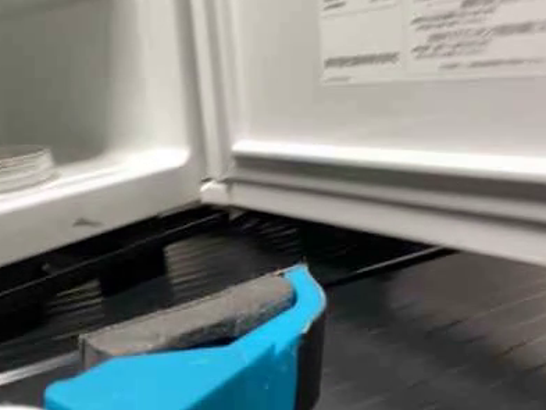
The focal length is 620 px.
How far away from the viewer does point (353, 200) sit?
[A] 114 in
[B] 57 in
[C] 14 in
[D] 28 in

C

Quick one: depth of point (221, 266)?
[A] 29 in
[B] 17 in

B

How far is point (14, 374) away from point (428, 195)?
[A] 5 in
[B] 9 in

B

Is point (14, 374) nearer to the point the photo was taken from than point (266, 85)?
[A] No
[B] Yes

B

